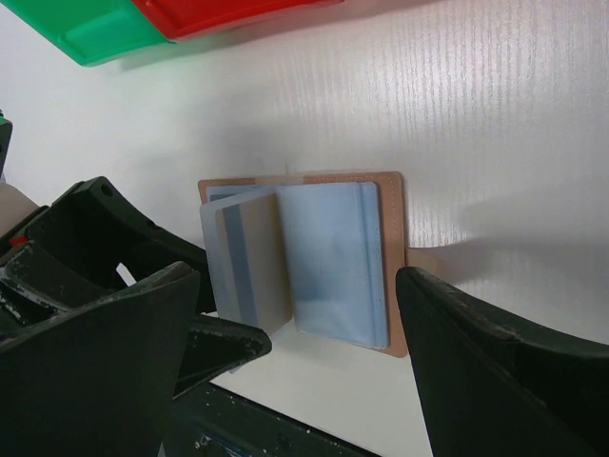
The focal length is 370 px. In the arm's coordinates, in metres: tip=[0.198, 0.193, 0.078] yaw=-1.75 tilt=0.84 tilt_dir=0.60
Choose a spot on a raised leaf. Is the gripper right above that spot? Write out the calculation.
Raised leaf: at (249, 259)
Where the gripper would land: (372, 231)
Offset right in the image ~ -0.057 m
Offset up in the image ~ -0.020 m
Image right, in the arm's axes = (cos(yaw), sin(yaw)) = (cos(-1.75), sin(-1.75)) = (-0.178, -0.984)
Image up, in the arm's axes = (-sin(yaw), cos(yaw)) = (0.984, -0.178)
Move = offset right * image right + offset up * image up = -0.057 * (-0.178, -0.984) + (-0.020) * (0.984, -0.178) = (-0.010, 0.060) m
Target = tip + move = (0.198, 0.193) + (-0.010, 0.060) = (0.188, 0.253) m
Length of the move = sqrt((-0.010)**2 + 0.060**2) = 0.061 m
Lined up (within 0.02 m)? 0.061 >= 0.02, so no
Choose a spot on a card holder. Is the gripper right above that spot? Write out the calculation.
Card holder: at (338, 262)
Where the gripper would land: (372, 231)
Offset right in the image ~ -0.019 m
Offset up in the image ~ -0.022 m
Image right, in the arm's axes = (cos(yaw), sin(yaw)) = (cos(-1.75), sin(-1.75)) = (-0.178, -0.984)
Image up, in the arm's axes = (-sin(yaw), cos(yaw)) = (0.984, -0.178)
Move = offset right * image right + offset up * image up = -0.019 * (-0.178, -0.984) + (-0.022) * (0.984, -0.178) = (-0.018, 0.023) m
Target = tip + move = (0.198, 0.193) + (-0.018, 0.023) = (0.180, 0.216) m
Length of the move = sqrt((-0.018)**2 + 0.023**2) = 0.029 m
Lined up (within 0.02 m)? 0.029 >= 0.02, so no
